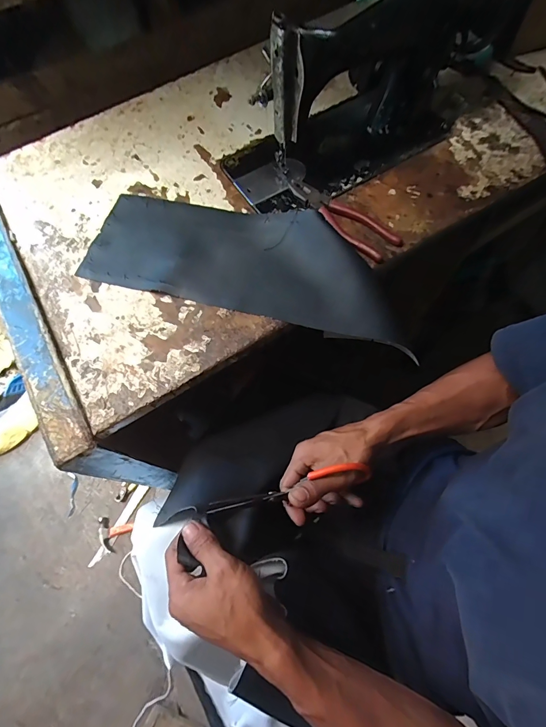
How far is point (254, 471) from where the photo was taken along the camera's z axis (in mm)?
435

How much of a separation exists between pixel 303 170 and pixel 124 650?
1.20 metres

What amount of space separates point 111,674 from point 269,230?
1128mm

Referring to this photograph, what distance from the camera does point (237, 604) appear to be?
0.962 ft

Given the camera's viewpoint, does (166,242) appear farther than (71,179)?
No

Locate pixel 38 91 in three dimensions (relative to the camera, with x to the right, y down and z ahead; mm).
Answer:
(-456, -527, 676)

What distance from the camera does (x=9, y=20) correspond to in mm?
631

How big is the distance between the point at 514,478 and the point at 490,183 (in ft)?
1.61

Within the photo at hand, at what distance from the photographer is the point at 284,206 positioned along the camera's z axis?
1.828 ft

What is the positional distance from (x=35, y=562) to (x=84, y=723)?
40.1 centimetres

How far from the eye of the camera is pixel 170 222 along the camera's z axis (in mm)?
547

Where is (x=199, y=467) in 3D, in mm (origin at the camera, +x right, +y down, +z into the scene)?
(-92, 129, 438)

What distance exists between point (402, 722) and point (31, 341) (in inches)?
22.19

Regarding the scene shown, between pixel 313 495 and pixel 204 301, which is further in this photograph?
pixel 204 301

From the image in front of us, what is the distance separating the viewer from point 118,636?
92.9cm

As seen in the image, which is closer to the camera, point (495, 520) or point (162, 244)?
point (495, 520)

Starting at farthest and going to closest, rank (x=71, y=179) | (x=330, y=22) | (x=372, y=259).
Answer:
1. (x=330, y=22)
2. (x=71, y=179)
3. (x=372, y=259)

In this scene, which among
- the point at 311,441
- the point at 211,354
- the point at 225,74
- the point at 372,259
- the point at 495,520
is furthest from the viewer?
the point at 225,74

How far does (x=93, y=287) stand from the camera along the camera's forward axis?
509 millimetres

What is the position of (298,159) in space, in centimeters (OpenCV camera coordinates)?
(4.2, -34.0, 58.4)

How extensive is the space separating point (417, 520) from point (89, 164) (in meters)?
0.76

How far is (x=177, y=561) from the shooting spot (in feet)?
1.08

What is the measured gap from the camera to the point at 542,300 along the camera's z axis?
1.07m
